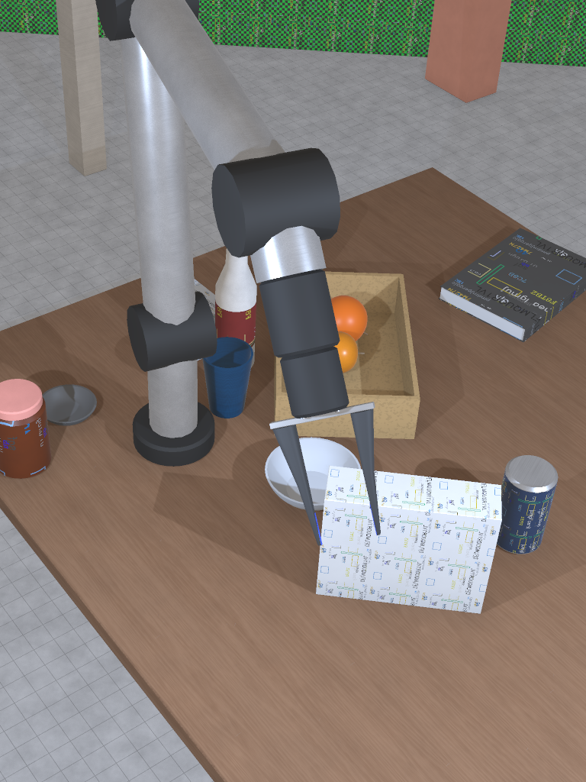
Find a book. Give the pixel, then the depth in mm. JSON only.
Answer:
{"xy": [518, 284], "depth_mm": 2007}

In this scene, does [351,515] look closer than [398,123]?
Yes

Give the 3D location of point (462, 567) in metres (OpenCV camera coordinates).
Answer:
(0.202, 0.210, 1.463)

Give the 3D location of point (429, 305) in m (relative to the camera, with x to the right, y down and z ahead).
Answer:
(0.223, -0.138, 1.995)

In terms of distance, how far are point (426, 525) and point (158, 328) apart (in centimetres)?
42.0

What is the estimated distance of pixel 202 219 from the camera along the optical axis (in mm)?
3884

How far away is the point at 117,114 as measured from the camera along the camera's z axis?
172.27 inches

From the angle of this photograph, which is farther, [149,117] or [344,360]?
[344,360]

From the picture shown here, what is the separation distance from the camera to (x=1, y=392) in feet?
5.261

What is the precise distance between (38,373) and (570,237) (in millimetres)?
2481

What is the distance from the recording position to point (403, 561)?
1.469 metres

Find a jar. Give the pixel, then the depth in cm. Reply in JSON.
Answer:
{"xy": [23, 430], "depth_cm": 159.2}

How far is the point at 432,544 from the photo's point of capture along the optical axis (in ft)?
4.738

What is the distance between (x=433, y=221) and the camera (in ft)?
7.177

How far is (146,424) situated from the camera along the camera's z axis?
169.6 cm

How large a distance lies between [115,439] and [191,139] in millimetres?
2714

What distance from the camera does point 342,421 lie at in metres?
1.726

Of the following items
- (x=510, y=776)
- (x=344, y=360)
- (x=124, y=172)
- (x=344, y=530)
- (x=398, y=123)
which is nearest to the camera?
(x=510, y=776)

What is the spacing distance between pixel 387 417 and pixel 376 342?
8.62 inches
